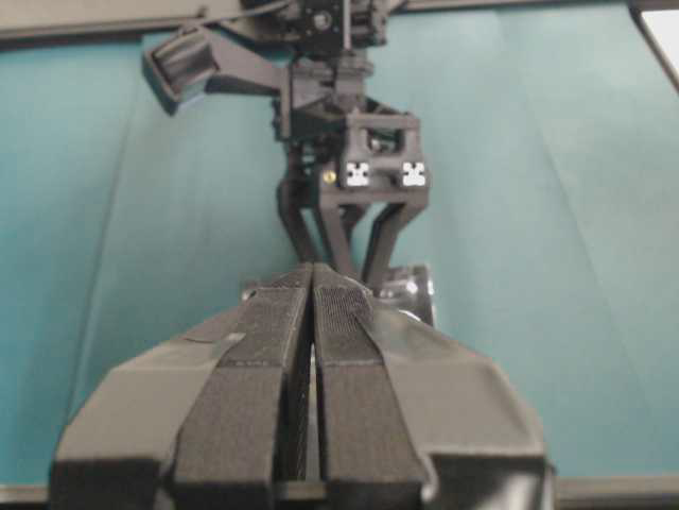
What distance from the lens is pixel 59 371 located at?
397 mm

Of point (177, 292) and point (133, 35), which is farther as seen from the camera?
point (133, 35)

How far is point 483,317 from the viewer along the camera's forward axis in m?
0.391

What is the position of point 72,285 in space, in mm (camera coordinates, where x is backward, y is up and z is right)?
(-440, -22, -166)

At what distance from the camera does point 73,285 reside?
440mm

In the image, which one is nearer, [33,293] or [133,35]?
[33,293]

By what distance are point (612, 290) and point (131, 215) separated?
0.317 meters

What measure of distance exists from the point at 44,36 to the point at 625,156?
1.741ft

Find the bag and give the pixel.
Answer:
(413, 290)

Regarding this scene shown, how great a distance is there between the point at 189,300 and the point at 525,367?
20.0 cm

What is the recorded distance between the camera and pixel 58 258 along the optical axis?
45.6cm

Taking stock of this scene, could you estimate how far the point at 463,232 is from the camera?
43.5 cm

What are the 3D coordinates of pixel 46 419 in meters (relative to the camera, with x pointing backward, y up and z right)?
(-0.377, -0.094, -0.157)

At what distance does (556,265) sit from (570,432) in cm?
11.0

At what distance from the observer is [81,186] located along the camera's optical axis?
0.504 m

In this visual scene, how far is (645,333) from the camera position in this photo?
0.382 m

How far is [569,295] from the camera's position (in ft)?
1.312
